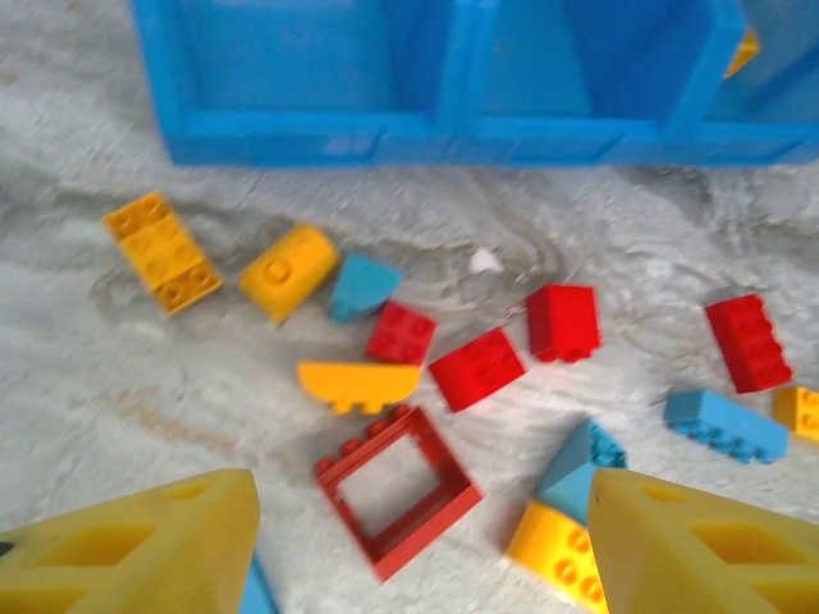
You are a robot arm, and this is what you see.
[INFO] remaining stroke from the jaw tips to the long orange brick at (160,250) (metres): 0.178
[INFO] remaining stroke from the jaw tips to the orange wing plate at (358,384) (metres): 0.143
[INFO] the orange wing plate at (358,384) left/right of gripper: left
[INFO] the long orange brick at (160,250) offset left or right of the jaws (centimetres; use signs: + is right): -13.6
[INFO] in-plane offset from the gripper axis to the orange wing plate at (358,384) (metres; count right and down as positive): -0.032, 0.072
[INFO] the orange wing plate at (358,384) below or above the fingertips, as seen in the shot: above
